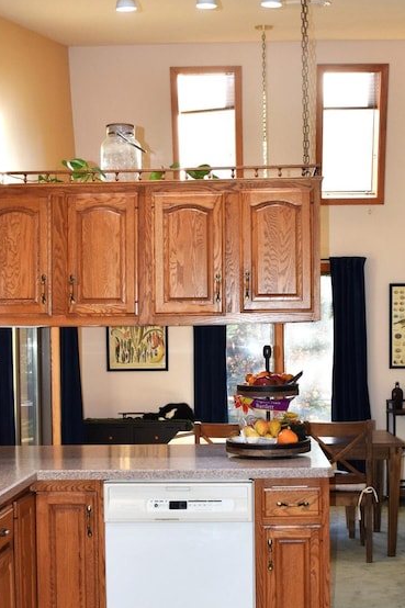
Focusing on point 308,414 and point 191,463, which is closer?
point 191,463

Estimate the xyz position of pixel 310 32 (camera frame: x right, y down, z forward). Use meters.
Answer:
(0.83, -2.09, 7.36)

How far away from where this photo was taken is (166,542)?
3.91m

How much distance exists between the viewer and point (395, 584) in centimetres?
549

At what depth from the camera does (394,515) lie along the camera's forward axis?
6.25 meters

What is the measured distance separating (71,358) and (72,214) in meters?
3.37

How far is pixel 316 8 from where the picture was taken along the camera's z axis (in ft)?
21.2

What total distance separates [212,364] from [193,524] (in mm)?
4498

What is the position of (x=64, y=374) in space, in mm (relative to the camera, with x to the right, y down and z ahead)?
(-1121, 575, 7542)

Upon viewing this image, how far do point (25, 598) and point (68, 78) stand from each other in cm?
533

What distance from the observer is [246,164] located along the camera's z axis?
840 centimetres

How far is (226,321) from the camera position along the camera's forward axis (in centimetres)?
435

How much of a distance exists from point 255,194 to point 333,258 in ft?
13.5

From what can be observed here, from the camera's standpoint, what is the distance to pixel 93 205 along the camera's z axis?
4429 millimetres

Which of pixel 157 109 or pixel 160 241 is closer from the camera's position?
pixel 160 241

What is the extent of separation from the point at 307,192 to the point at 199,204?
0.50 metres

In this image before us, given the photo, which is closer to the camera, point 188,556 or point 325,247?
point 188,556

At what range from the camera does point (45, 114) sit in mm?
7218

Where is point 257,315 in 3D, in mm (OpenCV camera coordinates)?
(255, 55, 4323)

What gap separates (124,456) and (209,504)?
636 mm

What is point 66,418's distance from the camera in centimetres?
754
